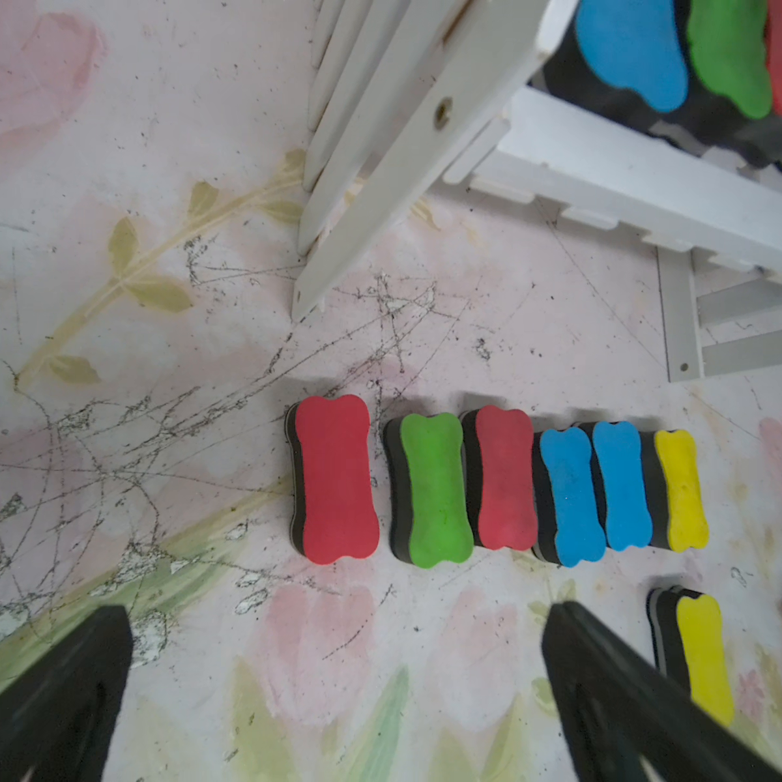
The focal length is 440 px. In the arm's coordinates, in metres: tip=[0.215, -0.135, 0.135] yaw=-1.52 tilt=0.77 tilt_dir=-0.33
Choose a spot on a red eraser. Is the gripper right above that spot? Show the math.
Red eraser: at (334, 477)
Where the gripper would land: (251, 556)
Error right in the image ≈ 0.034 m
Error up in the image ≈ 0.033 m
Image right, in the arm's axes = (cos(yaw), sin(yaw)) = (cos(-1.52), sin(-1.52)) = (0.051, -0.999)
Image up, in the arm's axes = (-sin(yaw), cos(yaw)) = (0.999, 0.051)
Move = error right * image right + error up * image up = 0.034 * (0.051, -0.999) + 0.033 * (0.999, 0.051) = (0.035, -0.032) m
Target = tip + move = (0.215, -0.135) + (0.035, -0.032) = (0.250, -0.167) m
Distance to move = sqrt(0.035^2 + (-0.032)^2) = 0.047 m
Lined up (within 0.02 m)? 0.047 >= 0.02, so no
